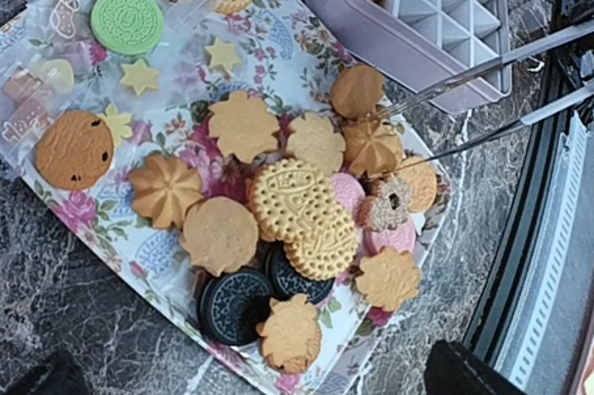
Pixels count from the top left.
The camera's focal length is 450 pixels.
Suppose a sheet of paper hides the photo's right half. Would most of the sprinkled cookie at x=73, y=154 be hidden? no
Holding the sprinkled cookie still, which way must the gripper be shifted, right or left as the camera sees it, to end up at the sprinkled cookie? left
